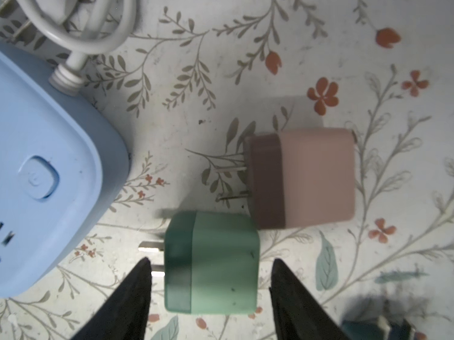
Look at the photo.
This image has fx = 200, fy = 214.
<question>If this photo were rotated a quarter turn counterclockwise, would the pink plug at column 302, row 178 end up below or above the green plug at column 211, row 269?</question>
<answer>Above</answer>
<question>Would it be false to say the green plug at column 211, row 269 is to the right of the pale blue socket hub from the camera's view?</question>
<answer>No</answer>
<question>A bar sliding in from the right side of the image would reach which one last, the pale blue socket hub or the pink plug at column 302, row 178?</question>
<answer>The pale blue socket hub</answer>
